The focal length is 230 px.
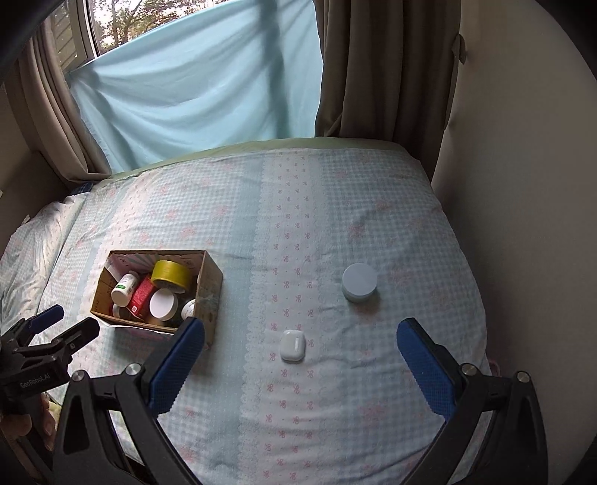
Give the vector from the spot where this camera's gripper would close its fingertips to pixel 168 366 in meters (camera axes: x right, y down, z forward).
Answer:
(-0.052, 0.007, -0.058)

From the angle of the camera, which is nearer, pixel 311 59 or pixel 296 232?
pixel 296 232

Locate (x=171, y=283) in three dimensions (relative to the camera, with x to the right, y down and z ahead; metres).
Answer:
(-0.262, 0.058, 0.419)

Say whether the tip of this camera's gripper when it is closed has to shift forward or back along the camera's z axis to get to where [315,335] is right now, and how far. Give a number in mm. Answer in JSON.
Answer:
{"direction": "forward", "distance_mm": 284}

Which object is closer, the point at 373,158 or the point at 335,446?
the point at 335,446

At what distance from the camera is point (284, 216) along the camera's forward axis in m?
0.563

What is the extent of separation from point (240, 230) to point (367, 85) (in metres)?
0.608

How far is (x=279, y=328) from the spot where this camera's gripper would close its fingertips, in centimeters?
31.6

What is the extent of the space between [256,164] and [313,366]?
0.601 meters

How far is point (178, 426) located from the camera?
0.310 m

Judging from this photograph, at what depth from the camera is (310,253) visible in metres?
0.502

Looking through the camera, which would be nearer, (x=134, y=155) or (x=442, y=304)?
(x=442, y=304)

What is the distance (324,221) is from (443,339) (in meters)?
0.380

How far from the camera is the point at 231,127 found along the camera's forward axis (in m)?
0.902

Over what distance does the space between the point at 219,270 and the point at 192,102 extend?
82.7 cm

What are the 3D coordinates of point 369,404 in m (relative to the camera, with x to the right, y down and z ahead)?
(0.124, 0.259, 0.324)

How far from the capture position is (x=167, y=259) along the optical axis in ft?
1.434

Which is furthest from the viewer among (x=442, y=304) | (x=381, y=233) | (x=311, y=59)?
(x=311, y=59)

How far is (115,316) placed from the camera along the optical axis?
15.73 inches

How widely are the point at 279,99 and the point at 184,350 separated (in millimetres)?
1006

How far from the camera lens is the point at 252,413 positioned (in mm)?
333

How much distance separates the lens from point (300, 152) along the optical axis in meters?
0.692

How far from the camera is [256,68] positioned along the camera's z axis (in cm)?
67.5

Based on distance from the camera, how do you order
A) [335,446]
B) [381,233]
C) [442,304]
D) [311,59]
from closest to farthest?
1. [335,446]
2. [442,304]
3. [381,233]
4. [311,59]

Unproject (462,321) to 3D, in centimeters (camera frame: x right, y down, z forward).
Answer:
(34.6, 13.9, 37.9)

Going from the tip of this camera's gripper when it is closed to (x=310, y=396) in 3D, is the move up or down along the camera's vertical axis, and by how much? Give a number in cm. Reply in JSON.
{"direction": "down", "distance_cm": 21.2}

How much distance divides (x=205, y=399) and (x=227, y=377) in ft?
0.220
